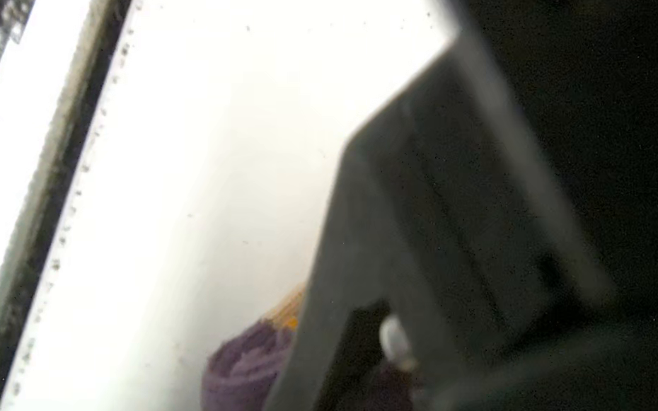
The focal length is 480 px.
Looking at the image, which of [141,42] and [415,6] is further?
[415,6]

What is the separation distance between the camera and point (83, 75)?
0.342ft

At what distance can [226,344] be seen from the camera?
4.03 inches

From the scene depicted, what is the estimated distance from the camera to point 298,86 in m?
0.127

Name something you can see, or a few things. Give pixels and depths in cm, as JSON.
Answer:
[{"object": "roll", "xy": [246, 371], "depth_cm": 9.1}]

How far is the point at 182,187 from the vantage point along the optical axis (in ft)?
0.363

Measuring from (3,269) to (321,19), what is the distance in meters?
0.091

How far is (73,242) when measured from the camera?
10.0 cm

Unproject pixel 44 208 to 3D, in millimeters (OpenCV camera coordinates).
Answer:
(-55, 1, 98)

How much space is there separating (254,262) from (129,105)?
42mm

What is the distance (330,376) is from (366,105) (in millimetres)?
84

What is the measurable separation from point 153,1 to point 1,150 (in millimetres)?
43

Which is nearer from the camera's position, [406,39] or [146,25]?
[146,25]

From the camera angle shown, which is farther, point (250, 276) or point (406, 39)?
point (406, 39)

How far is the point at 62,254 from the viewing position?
99 mm

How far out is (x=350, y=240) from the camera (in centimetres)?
5.2

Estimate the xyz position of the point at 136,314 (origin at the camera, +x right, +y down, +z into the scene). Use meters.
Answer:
(-0.041, 0.022, 0.103)

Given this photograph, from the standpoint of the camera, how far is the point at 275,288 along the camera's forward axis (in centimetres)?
11.7
